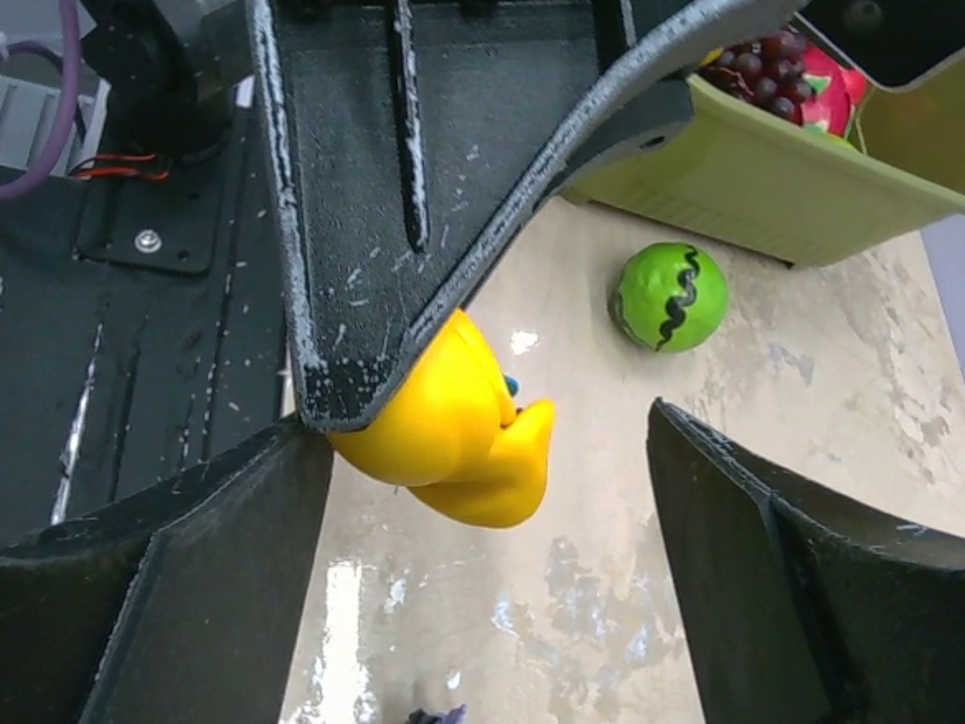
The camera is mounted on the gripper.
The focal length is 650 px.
Prompt: distance left right from fingers to the green ball at (670,299)?
Response: right 123 millimeters

Prompt: distance left right from fingers to the yellow toy at (454,442)?
Response: left 6 millimeters

Prompt: How much further along its pointing direction must the tool tip go to reach the level of the green ball at (670,299)?
Response: 229 millimeters

